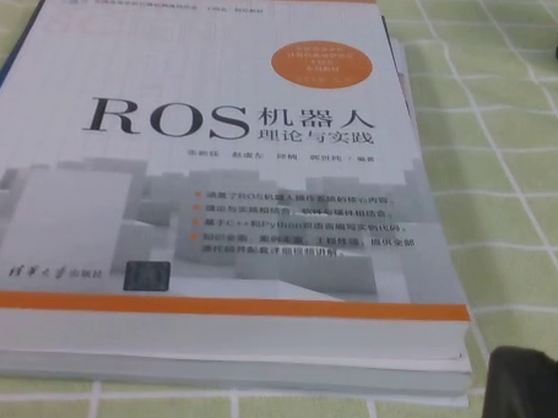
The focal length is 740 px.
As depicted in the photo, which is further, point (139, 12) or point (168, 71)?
point (139, 12)

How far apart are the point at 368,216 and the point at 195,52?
0.15 metres

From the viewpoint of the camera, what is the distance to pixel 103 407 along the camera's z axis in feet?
0.85

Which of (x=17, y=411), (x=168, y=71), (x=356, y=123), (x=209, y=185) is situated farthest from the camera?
(x=168, y=71)

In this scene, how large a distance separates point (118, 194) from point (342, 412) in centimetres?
12.4

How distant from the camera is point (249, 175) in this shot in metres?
0.32

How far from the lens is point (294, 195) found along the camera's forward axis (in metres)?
0.31

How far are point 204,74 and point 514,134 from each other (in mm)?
174

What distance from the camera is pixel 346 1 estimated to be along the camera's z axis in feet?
1.50

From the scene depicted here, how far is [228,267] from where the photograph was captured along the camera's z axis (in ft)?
0.89

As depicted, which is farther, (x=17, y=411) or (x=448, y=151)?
(x=448, y=151)

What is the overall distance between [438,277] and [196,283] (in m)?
0.09

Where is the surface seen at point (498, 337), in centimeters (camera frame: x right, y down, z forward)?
(8.7, 5.1, 29.6)

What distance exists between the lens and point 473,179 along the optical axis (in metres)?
0.38

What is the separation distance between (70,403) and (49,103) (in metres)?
0.15

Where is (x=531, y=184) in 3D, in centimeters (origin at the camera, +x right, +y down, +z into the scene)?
(12.7, -1.2, 38.0)

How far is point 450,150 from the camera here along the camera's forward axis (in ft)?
1.32

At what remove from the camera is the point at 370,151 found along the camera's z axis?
335 mm

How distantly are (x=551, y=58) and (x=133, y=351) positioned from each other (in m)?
0.36

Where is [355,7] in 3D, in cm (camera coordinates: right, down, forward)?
(4.5, -11.9, 45.1)

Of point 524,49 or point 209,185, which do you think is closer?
point 209,185

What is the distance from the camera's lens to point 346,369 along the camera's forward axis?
265 mm

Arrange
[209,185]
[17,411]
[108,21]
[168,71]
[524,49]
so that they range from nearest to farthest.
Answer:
[17,411] < [209,185] < [168,71] < [108,21] < [524,49]
